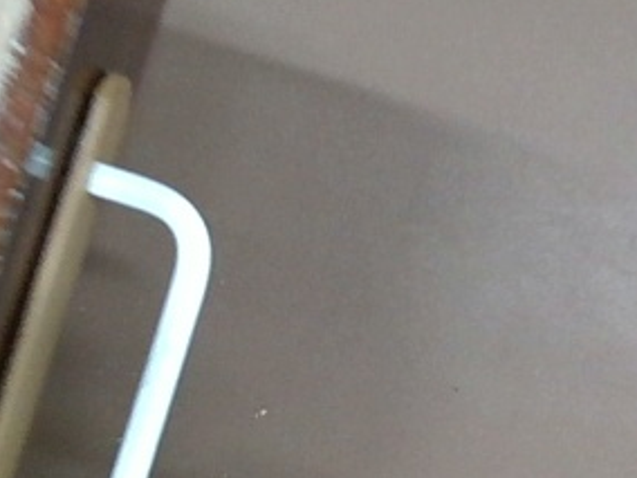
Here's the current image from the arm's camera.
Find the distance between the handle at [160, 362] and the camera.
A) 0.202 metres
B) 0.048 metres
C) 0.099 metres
A)
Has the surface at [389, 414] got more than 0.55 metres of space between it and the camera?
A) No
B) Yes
A)
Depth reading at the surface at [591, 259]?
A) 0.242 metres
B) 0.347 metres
B)
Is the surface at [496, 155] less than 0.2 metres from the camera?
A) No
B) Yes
A)
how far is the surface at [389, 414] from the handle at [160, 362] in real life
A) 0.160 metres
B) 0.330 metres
A)
